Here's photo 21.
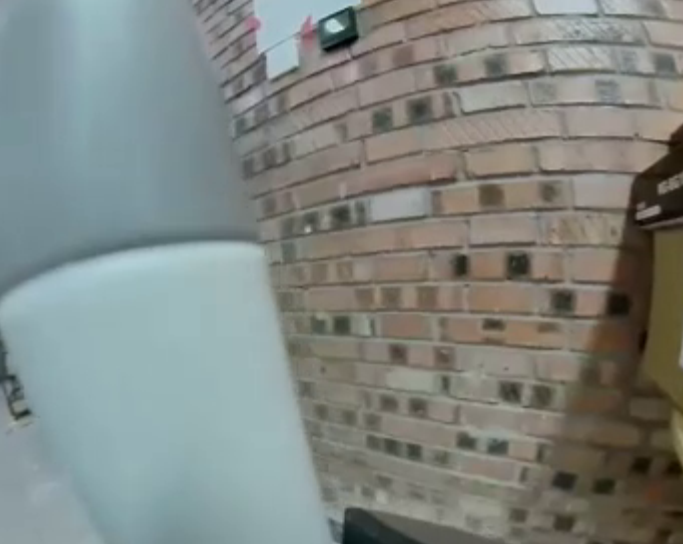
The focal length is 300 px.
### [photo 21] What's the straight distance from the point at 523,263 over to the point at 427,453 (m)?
0.452m

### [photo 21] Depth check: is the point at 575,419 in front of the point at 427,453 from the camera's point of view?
yes

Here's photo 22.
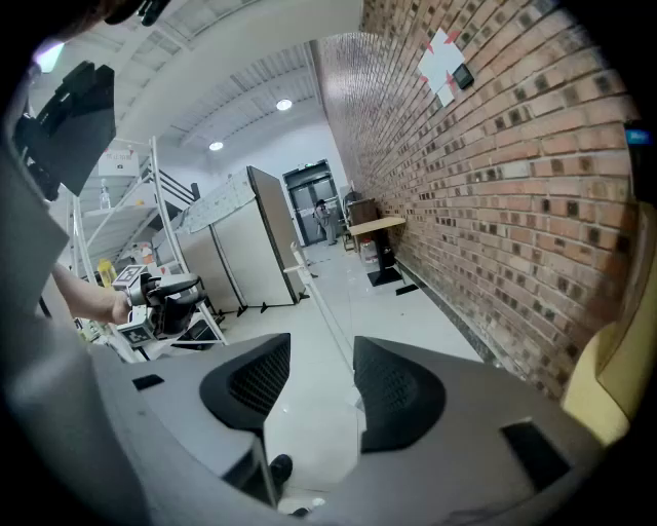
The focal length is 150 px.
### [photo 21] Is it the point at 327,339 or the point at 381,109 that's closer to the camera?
the point at 381,109

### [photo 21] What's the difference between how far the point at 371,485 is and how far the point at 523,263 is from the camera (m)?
0.175m

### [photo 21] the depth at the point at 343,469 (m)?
0.711m

